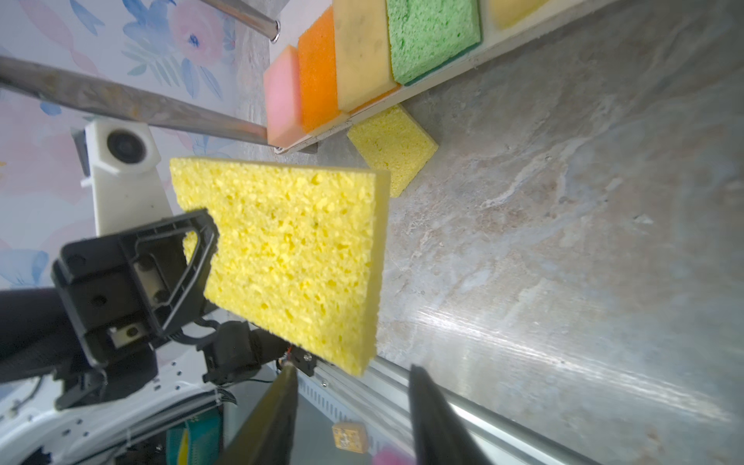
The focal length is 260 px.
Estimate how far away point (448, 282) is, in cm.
29.3
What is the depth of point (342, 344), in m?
0.11
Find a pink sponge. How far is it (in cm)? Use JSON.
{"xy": [285, 131], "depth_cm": 34.9}
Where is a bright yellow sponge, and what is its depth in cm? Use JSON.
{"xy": [300, 220], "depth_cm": 10.5}
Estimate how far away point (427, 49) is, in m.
0.21
